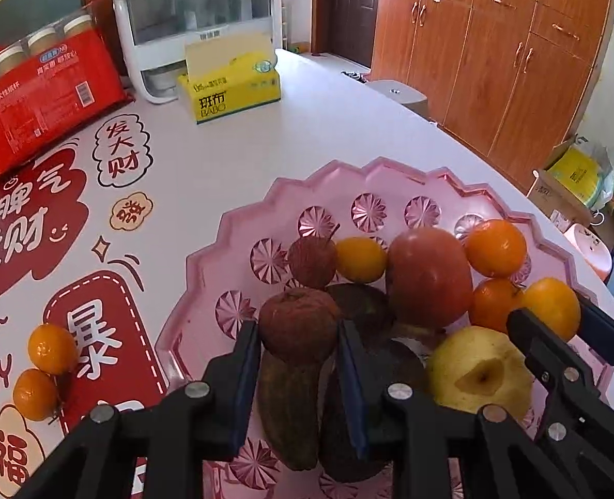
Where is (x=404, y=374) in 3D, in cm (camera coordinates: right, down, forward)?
(5.0, 6.2, 14.7)

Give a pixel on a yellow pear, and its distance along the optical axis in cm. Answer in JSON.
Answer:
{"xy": [476, 374], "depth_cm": 14.3}

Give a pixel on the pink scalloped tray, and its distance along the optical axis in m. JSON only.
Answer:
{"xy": [347, 180], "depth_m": 0.227}

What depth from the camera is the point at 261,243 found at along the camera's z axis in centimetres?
19.8

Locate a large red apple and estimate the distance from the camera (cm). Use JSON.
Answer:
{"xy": [432, 276], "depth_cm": 17.6}

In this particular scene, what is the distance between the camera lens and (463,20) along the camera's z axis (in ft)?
3.948

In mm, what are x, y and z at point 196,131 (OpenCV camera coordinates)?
(-146, -158, 386)

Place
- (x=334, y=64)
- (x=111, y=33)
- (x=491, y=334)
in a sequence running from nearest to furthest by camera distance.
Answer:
(x=491, y=334)
(x=111, y=33)
(x=334, y=64)

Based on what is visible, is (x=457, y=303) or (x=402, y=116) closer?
(x=457, y=303)

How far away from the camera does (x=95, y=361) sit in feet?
0.624

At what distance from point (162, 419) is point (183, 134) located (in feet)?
1.306

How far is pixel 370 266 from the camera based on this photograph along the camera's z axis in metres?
0.201

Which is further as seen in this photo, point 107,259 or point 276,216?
point 107,259

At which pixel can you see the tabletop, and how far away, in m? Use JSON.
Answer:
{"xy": [243, 144], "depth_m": 0.364}

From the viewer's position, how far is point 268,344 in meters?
0.109

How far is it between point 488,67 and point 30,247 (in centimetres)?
185.5

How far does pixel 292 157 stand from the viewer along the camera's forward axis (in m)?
0.348

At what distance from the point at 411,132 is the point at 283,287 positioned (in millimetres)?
314

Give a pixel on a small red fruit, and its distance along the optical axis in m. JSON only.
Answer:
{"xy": [311, 260], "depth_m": 0.190}

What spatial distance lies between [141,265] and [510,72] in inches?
67.84

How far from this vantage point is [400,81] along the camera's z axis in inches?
70.52

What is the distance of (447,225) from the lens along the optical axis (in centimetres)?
23.2
